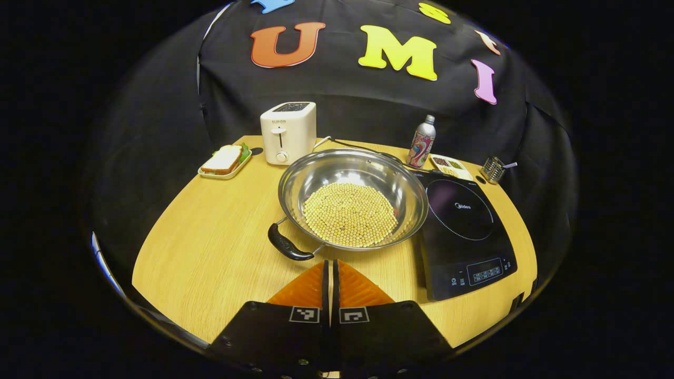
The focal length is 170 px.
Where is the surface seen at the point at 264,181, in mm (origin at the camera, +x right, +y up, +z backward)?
(-174, 31, -384)

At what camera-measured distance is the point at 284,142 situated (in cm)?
38.1

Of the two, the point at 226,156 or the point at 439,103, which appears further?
the point at 439,103

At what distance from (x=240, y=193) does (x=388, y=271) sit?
35.6 centimetres

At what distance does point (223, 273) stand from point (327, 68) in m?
0.76

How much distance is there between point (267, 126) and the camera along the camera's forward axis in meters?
0.35

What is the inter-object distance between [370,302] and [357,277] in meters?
0.04

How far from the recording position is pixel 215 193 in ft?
1.10

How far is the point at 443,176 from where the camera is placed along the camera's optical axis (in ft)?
1.24

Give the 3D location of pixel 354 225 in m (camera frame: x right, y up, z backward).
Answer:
(0.032, -0.064, -0.291)

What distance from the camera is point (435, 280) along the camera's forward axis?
17.7cm

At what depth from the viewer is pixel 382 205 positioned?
332mm

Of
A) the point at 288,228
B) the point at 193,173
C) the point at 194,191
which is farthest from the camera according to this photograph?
the point at 193,173

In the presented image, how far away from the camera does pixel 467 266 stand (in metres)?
0.18

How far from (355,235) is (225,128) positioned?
0.75 meters

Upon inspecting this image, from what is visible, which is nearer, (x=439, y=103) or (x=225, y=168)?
(x=225, y=168)

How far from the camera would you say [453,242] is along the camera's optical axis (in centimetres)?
22.3

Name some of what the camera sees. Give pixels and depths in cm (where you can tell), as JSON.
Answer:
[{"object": "bottle", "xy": [422, 142], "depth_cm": 42.2}, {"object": "plate", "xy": [225, 176], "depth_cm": 37.0}, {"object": "metal holder", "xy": [493, 169]}, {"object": "steel pot", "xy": [337, 168], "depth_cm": 37.1}, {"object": "white toaster", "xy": [288, 131], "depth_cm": 36.2}, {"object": "black induction cooktop", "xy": [463, 231], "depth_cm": 23.9}]
